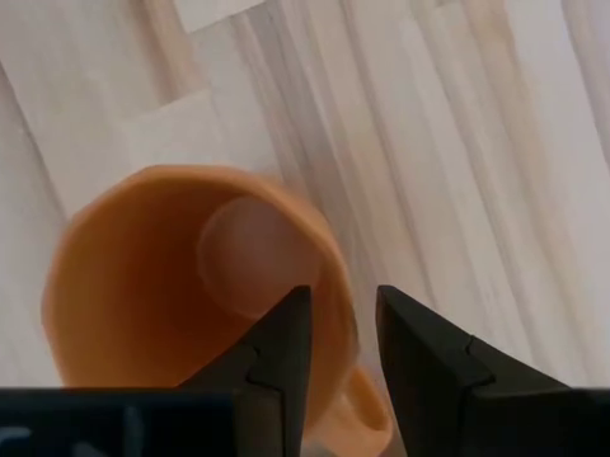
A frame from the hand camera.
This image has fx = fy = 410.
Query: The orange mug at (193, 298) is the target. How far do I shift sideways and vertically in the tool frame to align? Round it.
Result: Left: 7 cm and down: 4 cm.
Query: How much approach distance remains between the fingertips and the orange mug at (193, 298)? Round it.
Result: 7 cm.
